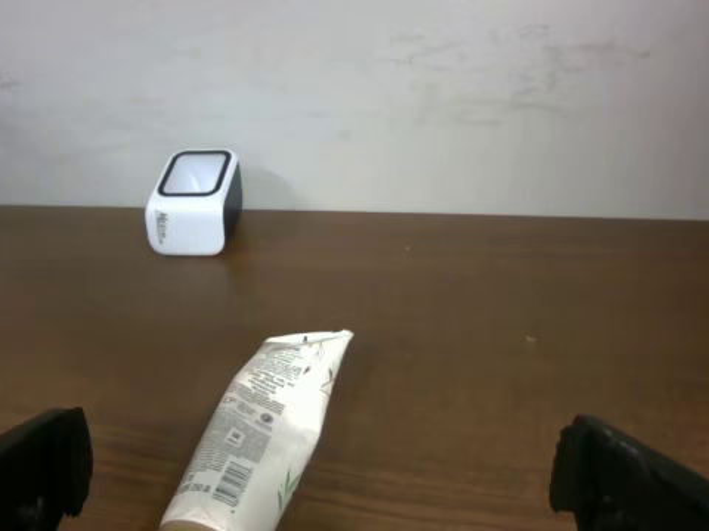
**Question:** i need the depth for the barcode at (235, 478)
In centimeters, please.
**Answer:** 23.7

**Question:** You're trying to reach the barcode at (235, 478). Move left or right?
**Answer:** left

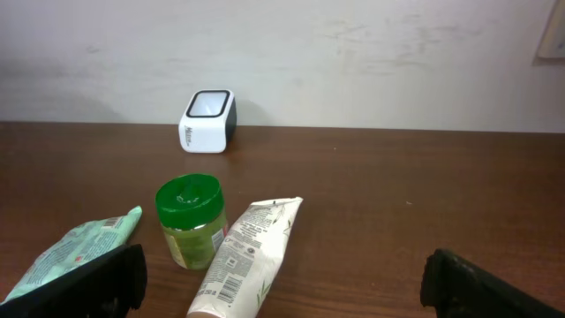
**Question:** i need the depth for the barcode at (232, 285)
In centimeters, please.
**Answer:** 23.8

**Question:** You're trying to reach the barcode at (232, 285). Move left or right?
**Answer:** left

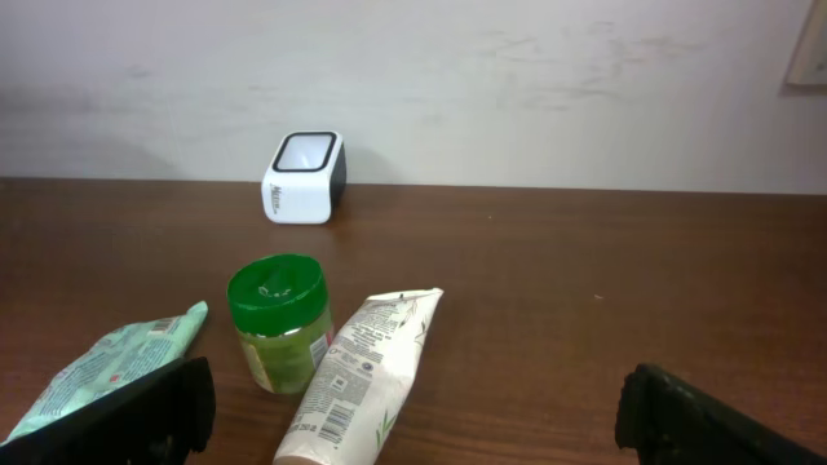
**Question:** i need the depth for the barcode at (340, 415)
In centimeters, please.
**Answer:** 23.9

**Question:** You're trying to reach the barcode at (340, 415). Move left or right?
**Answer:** left

